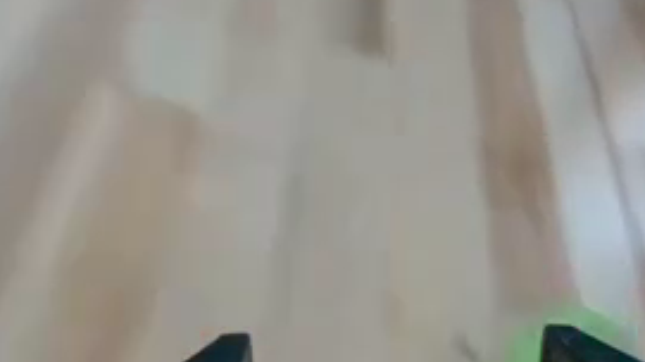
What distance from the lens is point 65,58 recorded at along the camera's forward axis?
0.352 m

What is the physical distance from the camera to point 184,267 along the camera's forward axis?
0.945 ft

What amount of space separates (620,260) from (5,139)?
0.276m

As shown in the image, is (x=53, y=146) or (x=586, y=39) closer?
(x=53, y=146)

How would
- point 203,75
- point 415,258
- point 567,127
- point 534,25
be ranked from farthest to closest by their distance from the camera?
1. point 534,25
2. point 567,127
3. point 203,75
4. point 415,258

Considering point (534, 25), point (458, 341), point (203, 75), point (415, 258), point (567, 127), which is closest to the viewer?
point (458, 341)

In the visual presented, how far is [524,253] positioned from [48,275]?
0.664 ft

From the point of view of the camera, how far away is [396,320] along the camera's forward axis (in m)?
0.298

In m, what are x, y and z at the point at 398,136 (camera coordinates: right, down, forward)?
(0.037, -0.021, 0.380)

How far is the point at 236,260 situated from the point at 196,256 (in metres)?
0.016

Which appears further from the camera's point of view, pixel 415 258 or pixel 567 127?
pixel 567 127

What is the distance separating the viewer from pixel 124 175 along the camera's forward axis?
31.3 centimetres

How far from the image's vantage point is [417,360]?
0.287m

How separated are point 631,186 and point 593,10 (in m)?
0.184

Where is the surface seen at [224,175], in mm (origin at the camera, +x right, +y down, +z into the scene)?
(-41, -2, 328)

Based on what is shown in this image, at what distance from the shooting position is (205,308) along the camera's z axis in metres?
0.278

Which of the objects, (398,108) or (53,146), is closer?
(53,146)

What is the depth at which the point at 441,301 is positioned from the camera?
1.024 feet

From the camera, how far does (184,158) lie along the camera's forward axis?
1.077 feet

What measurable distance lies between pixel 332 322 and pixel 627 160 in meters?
0.219

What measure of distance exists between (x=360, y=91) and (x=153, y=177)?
0.128m

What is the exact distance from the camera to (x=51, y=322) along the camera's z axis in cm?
25.6

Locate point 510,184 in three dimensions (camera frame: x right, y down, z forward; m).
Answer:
(0.092, 0.002, 0.379)
